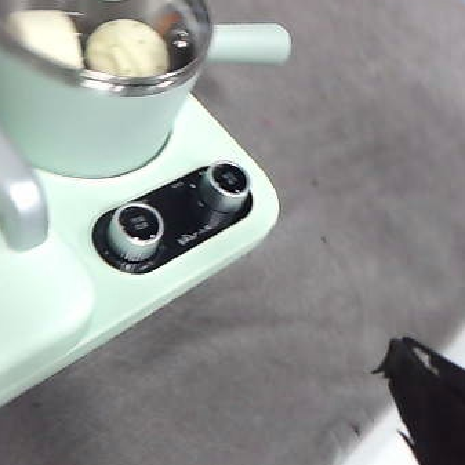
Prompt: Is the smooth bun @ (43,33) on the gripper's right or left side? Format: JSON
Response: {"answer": "left"}

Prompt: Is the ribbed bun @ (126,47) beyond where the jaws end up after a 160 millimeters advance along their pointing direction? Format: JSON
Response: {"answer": true}

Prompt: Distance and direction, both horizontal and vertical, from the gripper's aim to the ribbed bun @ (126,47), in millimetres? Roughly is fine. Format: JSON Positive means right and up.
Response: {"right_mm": -31, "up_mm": 30}

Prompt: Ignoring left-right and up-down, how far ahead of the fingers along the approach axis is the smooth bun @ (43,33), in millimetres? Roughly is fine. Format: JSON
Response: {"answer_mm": 292}

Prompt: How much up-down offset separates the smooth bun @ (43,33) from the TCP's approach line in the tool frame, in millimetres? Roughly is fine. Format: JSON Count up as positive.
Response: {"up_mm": 38}

